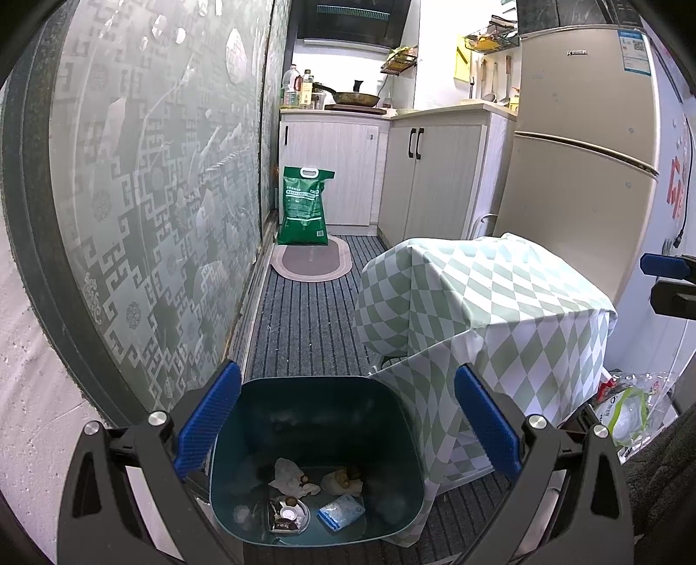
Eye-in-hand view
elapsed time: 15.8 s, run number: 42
Along the optical axis, what's the offset from the dark teal trash bin at (312,404) to the oval mat at (310,260)? Looks like 884 mm.
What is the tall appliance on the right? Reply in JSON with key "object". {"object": "fridge"}
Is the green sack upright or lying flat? The green sack is standing upright.
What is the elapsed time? The elapsed time is 15.8 s.
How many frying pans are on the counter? One frying pan
